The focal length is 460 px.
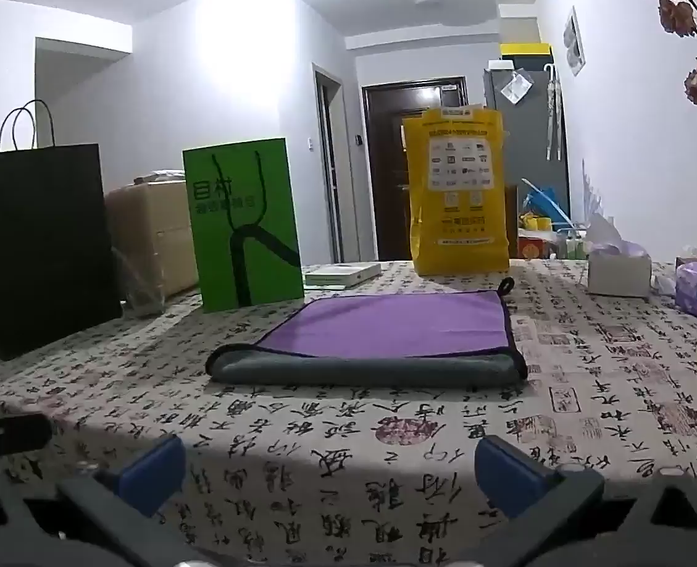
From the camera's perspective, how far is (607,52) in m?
1.592

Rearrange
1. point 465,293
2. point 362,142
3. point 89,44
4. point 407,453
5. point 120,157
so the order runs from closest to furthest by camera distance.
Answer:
1. point 407,453
2. point 465,293
3. point 89,44
4. point 120,157
5. point 362,142

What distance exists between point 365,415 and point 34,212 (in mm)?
617

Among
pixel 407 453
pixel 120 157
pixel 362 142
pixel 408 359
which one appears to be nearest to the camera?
pixel 407 453

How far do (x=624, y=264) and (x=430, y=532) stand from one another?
525 millimetres

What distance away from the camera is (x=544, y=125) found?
3.008 meters

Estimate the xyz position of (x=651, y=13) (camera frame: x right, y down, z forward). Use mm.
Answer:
(937, -868, 1013)

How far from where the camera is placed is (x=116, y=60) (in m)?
3.352

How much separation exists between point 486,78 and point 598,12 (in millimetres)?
1564

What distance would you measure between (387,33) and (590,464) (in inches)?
202.78

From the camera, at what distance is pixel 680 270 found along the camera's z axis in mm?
504

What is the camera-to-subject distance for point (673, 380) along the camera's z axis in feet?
1.070

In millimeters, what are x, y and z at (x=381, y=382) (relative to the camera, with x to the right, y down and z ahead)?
(28, 85, 390)

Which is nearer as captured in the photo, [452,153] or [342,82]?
[452,153]

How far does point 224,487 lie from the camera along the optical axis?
11.93 inches

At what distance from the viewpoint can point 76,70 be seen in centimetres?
326.1

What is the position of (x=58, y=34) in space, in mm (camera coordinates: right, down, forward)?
(-2100, -1924, 2541)

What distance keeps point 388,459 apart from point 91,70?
4.398 m

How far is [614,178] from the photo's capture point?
1.827 m

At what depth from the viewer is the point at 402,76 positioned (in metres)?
4.815

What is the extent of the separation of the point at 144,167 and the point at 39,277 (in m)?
3.212

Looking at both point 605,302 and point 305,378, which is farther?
point 605,302

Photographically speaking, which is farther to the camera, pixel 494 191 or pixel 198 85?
pixel 198 85
